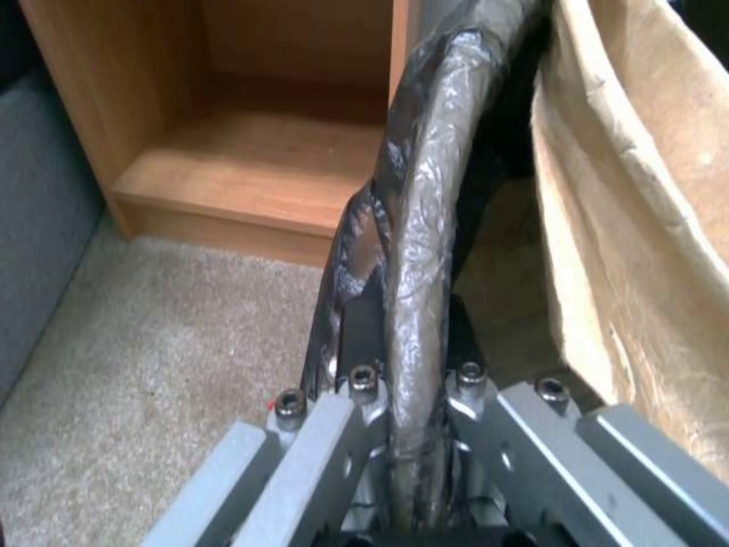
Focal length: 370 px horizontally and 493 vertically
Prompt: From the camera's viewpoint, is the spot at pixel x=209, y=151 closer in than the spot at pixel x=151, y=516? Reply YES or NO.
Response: NO

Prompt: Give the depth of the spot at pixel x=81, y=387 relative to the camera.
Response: 41.8cm

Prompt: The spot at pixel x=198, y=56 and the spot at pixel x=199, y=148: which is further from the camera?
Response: the spot at pixel x=198, y=56

